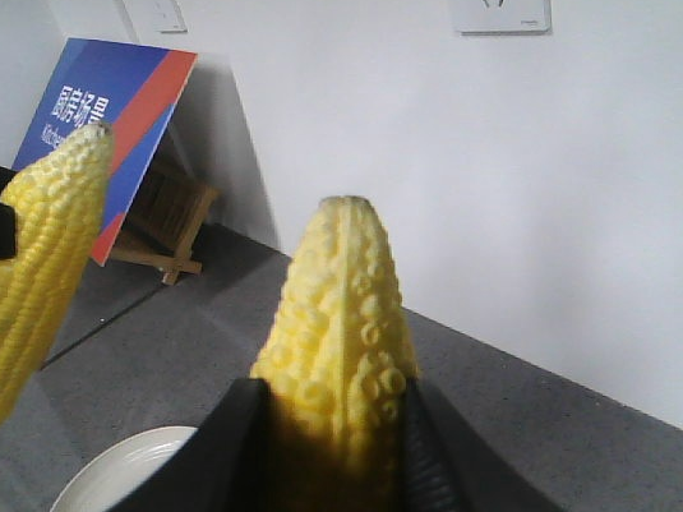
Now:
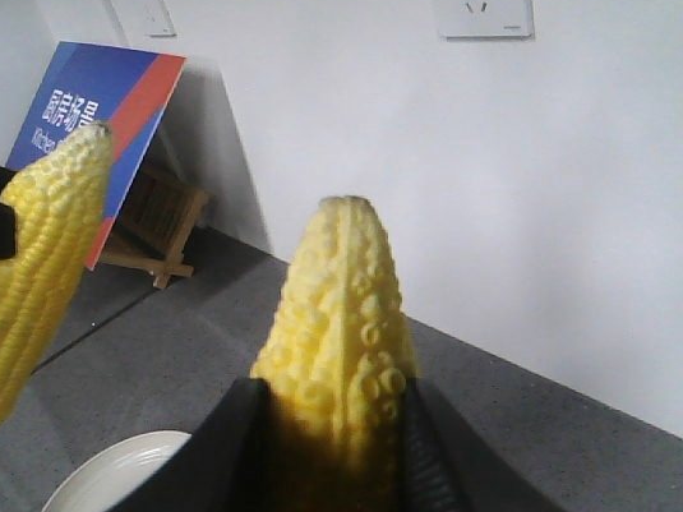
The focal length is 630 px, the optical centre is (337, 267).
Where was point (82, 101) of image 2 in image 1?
[92, 97]
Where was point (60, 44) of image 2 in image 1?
[69, 40]
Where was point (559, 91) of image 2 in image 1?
[575, 87]
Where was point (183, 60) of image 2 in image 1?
[194, 56]
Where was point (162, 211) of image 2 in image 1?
[171, 208]
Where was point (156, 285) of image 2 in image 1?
[165, 281]
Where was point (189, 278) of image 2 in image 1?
[198, 275]
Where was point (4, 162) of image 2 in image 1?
[13, 159]
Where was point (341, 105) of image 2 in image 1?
[353, 101]
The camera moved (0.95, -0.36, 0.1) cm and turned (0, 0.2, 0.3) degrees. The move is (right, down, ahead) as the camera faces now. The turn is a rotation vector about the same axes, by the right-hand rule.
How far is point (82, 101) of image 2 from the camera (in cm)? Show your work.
Same point in image 1: (92, 97)
Lens distortion: small
With the camera's turn undone = (92, 97) rotated by (0, -0.2, -0.3) degrees = (89, 98)
Disparity in x = 89 − 82 = 7 px, too small to triangulate
Estimated depth ≈ 101.5 cm
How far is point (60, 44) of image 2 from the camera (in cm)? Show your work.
Same point in image 1: (69, 40)
Lens distortion: small
With the camera's turn undone = (69, 40) rotated by (0, -0.2, -0.3) degrees = (65, 41)
Disparity in x = 65 − 60 = 5 px, too small to triangulate
Estimated depth ≈ 119.3 cm
